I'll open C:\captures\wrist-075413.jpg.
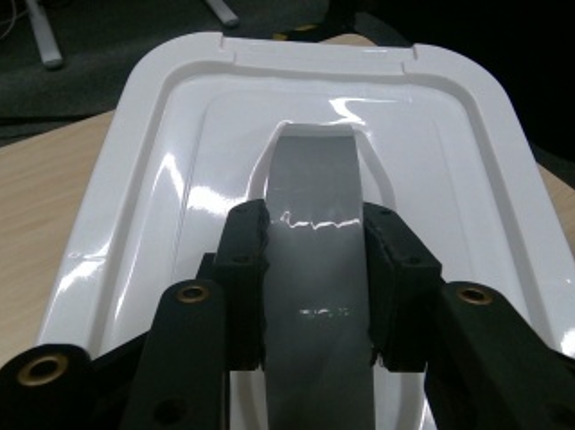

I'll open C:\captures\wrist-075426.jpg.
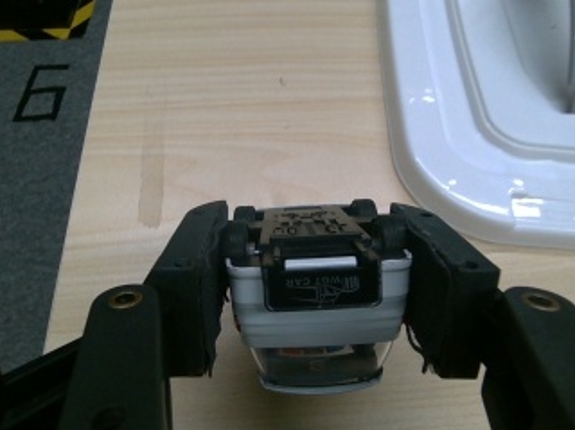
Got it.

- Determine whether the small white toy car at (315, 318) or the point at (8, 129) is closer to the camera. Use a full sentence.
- Of the small white toy car at (315, 318) and the point at (8, 129), the lower depth value goes to the small white toy car at (315, 318).
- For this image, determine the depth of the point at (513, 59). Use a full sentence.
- The point at (513, 59) appears at a camera distance of 7.4 in.
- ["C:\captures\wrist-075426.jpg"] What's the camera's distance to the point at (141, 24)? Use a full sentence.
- Judging by eye, the point at (141, 24) is 8.2 in from the camera.
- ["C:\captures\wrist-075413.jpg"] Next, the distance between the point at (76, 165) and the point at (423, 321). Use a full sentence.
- Taking depth into account, the point at (76, 165) and the point at (423, 321) are 15.1 in apart.
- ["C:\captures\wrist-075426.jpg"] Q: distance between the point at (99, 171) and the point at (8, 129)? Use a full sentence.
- The real-world distance between the point at (99, 171) and the point at (8, 129) is approximately 39.1 in.
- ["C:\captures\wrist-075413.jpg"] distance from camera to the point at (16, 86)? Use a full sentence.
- The distance from the camera to the point at (16, 86) comes out to 54.1 in.
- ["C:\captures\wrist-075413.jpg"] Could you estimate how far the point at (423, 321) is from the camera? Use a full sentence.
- Measured from the camera, the point at (423, 321) is 3.2 in away.
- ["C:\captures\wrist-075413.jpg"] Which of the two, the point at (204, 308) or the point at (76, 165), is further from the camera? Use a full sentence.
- Out of the point at (204, 308) and the point at (76, 165), the one further from the camera is the point at (76, 165).
